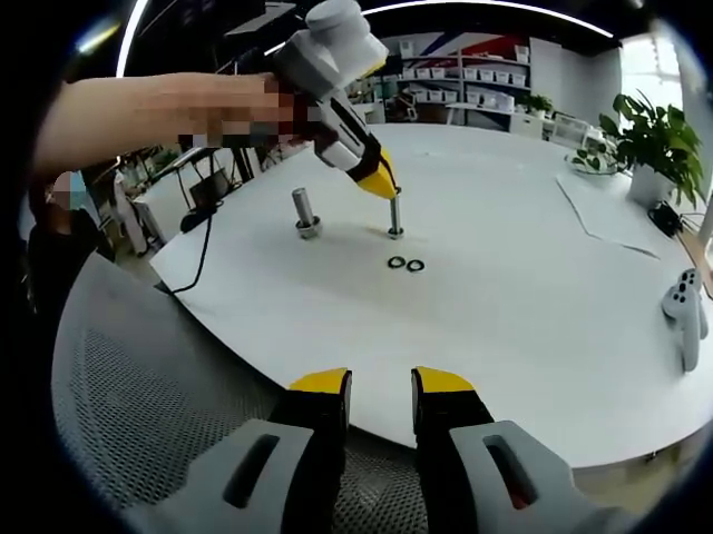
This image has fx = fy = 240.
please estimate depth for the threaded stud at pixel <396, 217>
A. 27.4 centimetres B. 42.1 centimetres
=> A.
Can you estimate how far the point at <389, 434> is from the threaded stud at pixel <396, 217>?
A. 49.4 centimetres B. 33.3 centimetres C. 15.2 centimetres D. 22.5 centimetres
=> D.
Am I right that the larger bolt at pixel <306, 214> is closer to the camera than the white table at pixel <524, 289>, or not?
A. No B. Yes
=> A.
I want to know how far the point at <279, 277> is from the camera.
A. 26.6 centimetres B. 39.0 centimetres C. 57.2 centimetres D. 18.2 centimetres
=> A.
